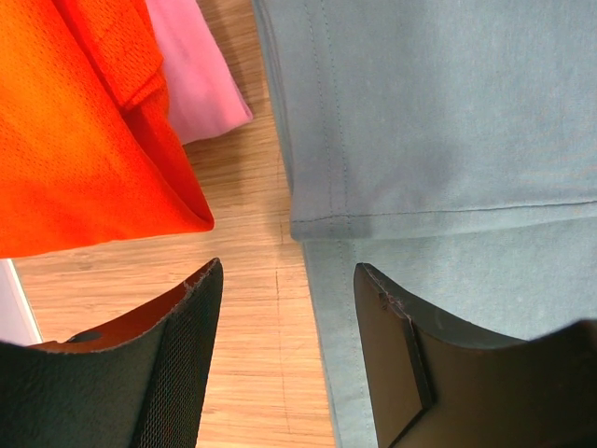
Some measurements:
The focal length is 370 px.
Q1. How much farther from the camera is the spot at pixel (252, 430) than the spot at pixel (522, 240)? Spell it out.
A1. seven centimetres

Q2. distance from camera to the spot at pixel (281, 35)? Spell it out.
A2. fifteen centimetres

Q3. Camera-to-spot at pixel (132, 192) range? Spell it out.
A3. thirteen centimetres

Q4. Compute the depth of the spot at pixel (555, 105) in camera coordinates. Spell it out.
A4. fourteen centimetres

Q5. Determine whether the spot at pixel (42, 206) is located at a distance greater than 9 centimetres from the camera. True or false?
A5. true

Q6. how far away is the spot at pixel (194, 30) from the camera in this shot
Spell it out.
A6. fourteen centimetres

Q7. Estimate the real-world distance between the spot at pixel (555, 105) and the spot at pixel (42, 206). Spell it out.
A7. nineteen centimetres

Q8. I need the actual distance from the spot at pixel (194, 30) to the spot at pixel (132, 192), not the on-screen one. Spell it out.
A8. six centimetres

